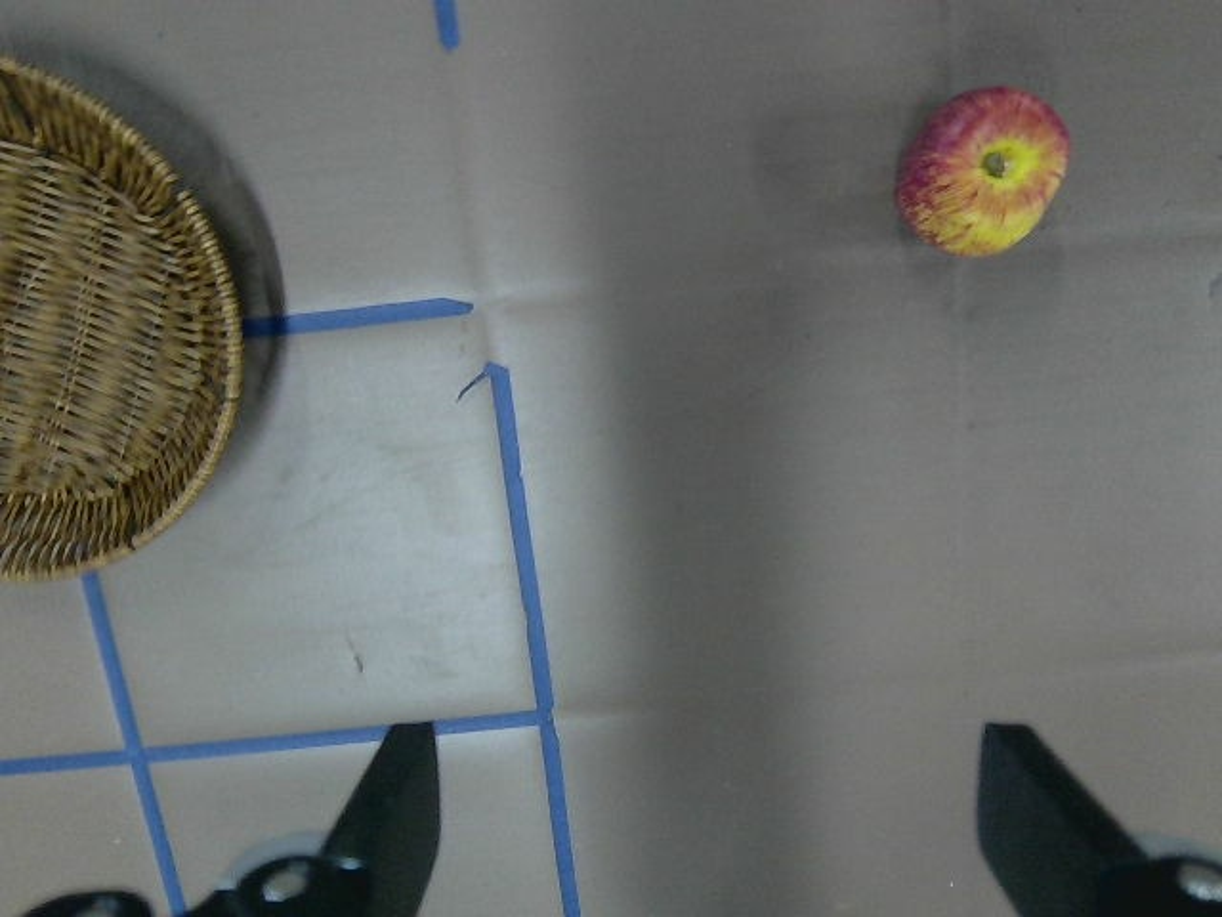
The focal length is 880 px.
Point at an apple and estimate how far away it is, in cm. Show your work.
Pixel: (982, 170)
Endpoints: (921, 133), (1046, 208)
Size in the image = √((1046 − 921)² + (208 − 133)²) = 146 px
Real size ≈ 6.5 cm
Distance from the camera = focal length × real size ÷ size in the image = 880 × 6.5 ÷ 146 = 39.2 cm
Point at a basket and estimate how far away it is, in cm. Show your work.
Pixel: (121, 316)
Endpoints: (121, 121), (121, 554)
Size in the image = 554 − 121 = 433 px
Real size ≈ 20.8 cm
Distance from the camera = focal length × real size ÷ size in the image = 880 × 20.8 ÷ 433 = 42.3 cm
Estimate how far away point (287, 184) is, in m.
0.437
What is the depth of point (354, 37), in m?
0.424
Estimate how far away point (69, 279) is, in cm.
43.9
